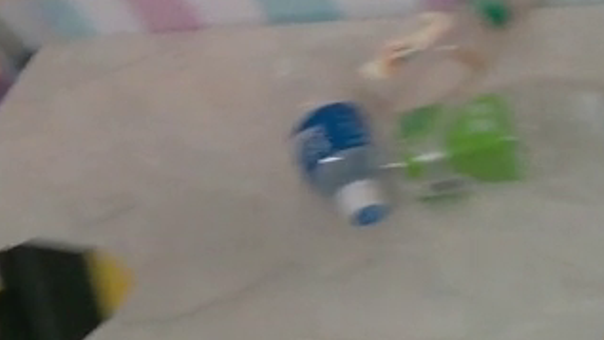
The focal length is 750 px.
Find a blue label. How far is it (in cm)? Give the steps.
Position in the image: (335, 128)
Opposite edges: (296, 151), (361, 116)
Size in pixels = √((361 − 296)² + (151 − 116)²) = 74 px
Actual size ≈ 5.7 cm
Depth = focal length × actual size ÷ size in pixels = 750 × 5.7 ÷ 74 = 57.8 cm
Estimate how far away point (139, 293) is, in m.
0.635
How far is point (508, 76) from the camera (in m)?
0.596
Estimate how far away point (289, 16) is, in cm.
78.2
